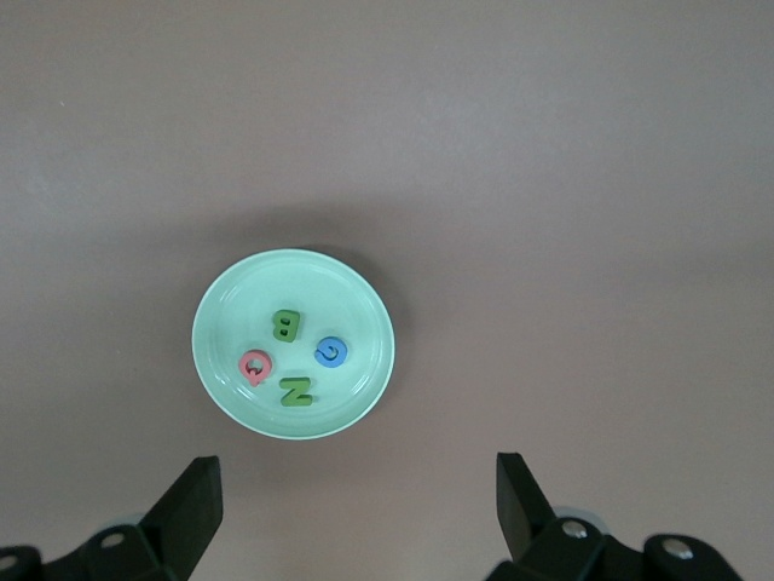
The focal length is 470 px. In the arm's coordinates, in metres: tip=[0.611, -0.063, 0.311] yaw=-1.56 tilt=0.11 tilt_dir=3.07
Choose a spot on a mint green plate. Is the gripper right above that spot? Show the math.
Mint green plate: at (307, 283)
Where the gripper would land: (378, 282)
Error right in the image ~ -0.070 m
Error up in the image ~ 0.001 m
Image right, in the arm's axes = (cos(yaw), sin(yaw)) = (cos(-1.56), sin(-1.56)) = (0.011, -1.000)
Image up, in the arm's axes = (-sin(yaw), cos(yaw)) = (1.000, 0.011)
Move = error right * image right + error up * image up = -0.070 * (0.011, -1.000) + 0.001 * (1.000, 0.011) = (0.000, 0.070) m
Target = tip + move = (0.611, -0.063) + (0.000, 0.070) = (0.611, 0.007) m
Distance to move = sqrt(0.000**2 + 0.070**2) = 0.070 m
Lined up (within 0.02 m)? 0.070 >= 0.02, so no
